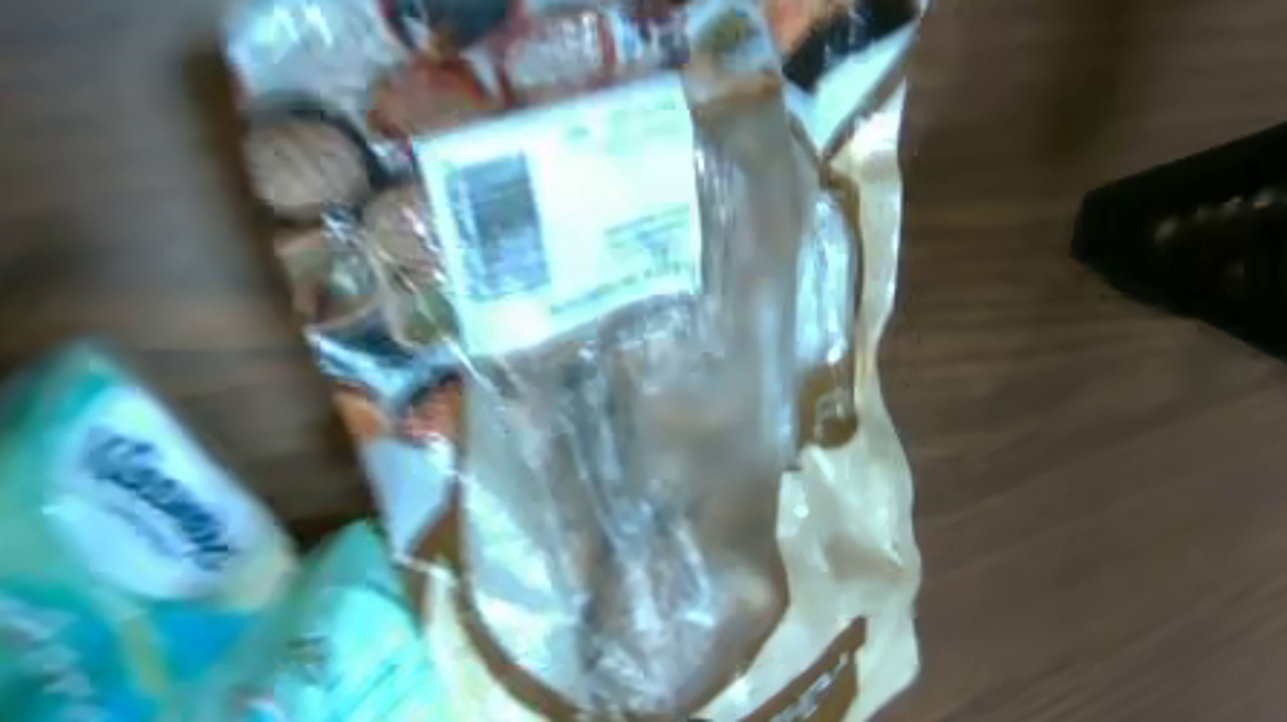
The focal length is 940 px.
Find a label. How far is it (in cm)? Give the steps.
Position in the image: (561, 183)
Endpoints: (545, 109), (599, 315)
Size in pixels = √((599 − 545)² + (315 − 109)²) = 213 px
Real size ≈ 3.9 cm
Depth = focal length × real size ÷ size in pixels = 940 × 3.9 ÷ 213 = 17.2 cm
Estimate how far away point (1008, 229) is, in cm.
26.5
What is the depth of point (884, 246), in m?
0.23
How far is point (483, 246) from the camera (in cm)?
16.4
